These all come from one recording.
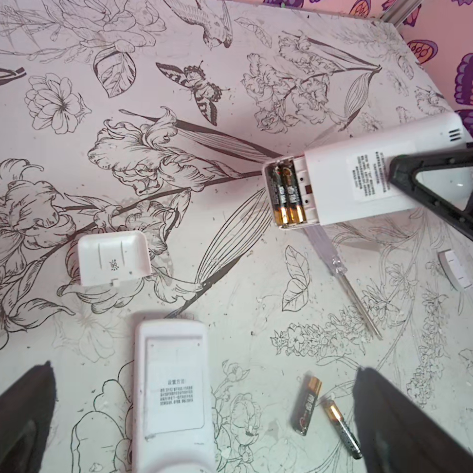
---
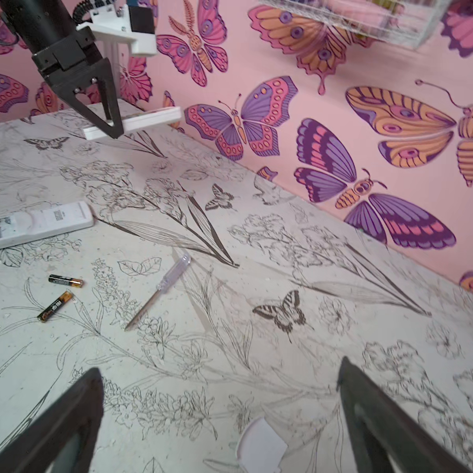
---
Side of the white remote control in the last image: left.
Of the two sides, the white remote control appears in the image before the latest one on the right.
